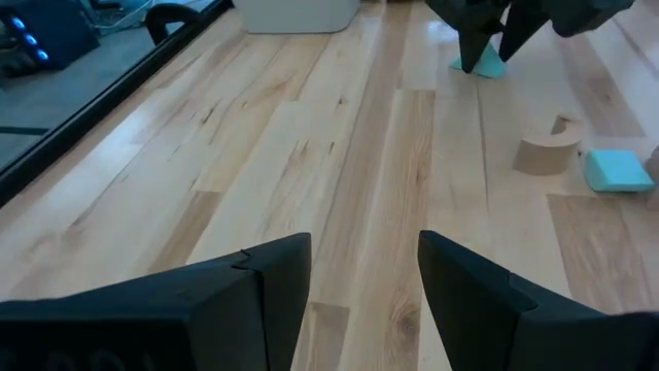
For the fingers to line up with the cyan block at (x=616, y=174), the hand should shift 0.196 m to the right.
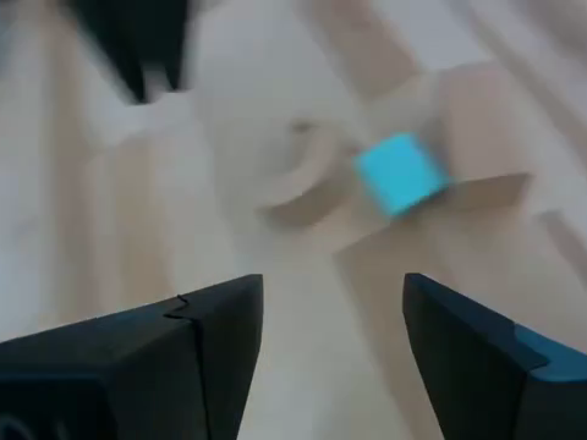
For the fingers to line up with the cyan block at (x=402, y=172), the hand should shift 0.040 m to the right.
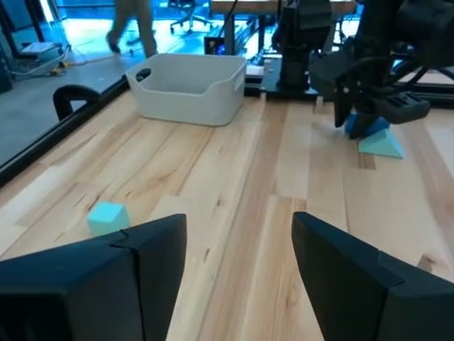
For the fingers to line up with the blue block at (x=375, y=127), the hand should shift 0.236 m to the right.
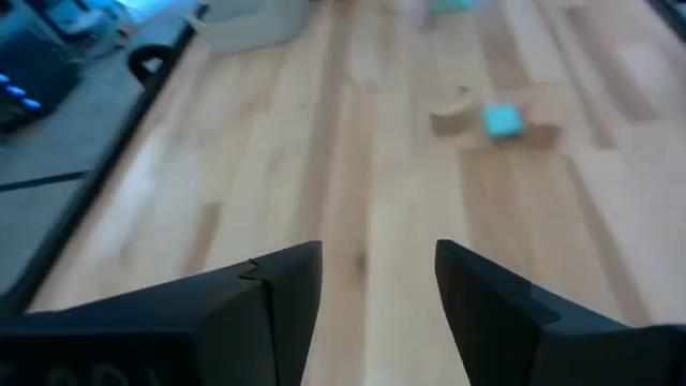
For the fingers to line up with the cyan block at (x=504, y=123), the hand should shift 0.143 m to the right.
